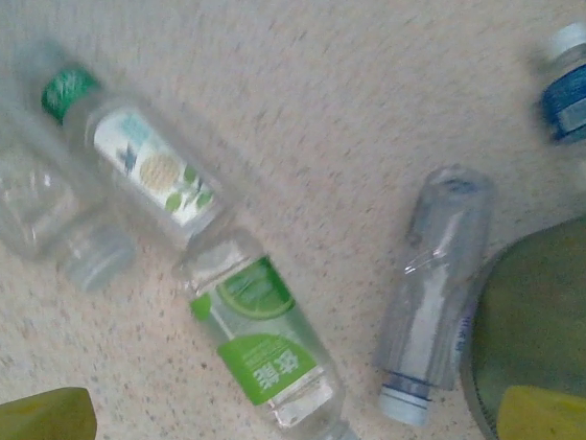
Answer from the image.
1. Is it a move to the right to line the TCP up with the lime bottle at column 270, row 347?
no
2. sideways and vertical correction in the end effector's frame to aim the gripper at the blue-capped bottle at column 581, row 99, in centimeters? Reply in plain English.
The alignment correction needed for the blue-capped bottle at column 581, row 99 in the gripper's own frame is 23.2 centimeters right and 4.0 centimeters up.
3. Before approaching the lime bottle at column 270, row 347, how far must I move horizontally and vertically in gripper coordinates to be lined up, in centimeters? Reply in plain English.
To center the lime bottle at column 270, row 347 on the tool axis, the gripper moves 1.3 centimeters left and 8.0 centimeters down.
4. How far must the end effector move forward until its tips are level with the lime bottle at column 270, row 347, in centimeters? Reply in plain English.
Only counting the approach direction, the lime bottle at column 270, row 347 is forward of the fingertip plane by 11.9 centimeters.
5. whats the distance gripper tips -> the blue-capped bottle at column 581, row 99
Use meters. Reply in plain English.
The blue-capped bottle at column 581, row 99 sits 0.366 meters from the gripper's fingertips.
